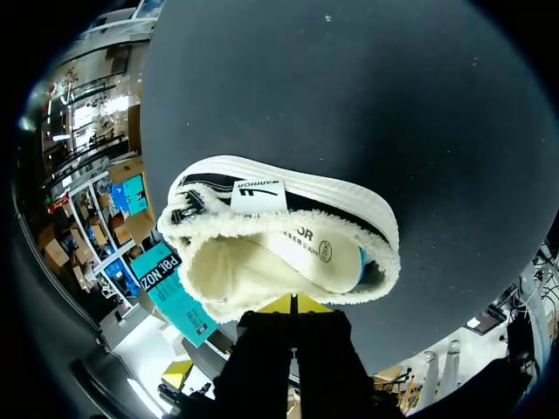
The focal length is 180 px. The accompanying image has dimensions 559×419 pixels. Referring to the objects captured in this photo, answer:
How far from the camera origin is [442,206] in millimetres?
99

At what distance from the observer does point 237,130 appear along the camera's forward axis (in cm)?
16.0

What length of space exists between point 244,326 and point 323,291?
75 mm

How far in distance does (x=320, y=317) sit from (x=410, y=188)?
0.337 feet

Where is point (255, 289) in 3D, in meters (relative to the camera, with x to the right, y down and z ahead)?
(-0.031, 0.057, 0.148)

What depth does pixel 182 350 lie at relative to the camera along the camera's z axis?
2112 millimetres

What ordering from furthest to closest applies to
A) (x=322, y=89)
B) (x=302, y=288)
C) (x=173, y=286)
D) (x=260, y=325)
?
(x=173, y=286) → (x=302, y=288) → (x=322, y=89) → (x=260, y=325)

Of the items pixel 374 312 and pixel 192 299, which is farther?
pixel 192 299

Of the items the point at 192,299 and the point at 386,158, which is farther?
the point at 192,299

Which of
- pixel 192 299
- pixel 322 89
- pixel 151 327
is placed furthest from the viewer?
pixel 151 327

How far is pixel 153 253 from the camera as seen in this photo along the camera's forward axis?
45.1cm

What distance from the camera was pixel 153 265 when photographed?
1.367ft

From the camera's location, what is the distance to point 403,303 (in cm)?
15.2

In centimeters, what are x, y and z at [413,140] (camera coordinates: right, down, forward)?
(8.0, -5.4, 9.3)

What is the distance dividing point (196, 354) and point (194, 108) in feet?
10.762

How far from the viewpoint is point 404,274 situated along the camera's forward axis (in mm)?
139

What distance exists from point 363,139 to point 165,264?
0.557 meters

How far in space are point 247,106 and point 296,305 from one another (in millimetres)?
167

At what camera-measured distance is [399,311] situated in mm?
158

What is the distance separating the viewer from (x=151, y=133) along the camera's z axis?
0.265 metres

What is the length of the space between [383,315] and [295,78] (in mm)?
250

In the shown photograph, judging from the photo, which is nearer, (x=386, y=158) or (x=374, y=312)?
(x=386, y=158)

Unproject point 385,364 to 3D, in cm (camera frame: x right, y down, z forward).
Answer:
(16.7, 25.1, 22.0)
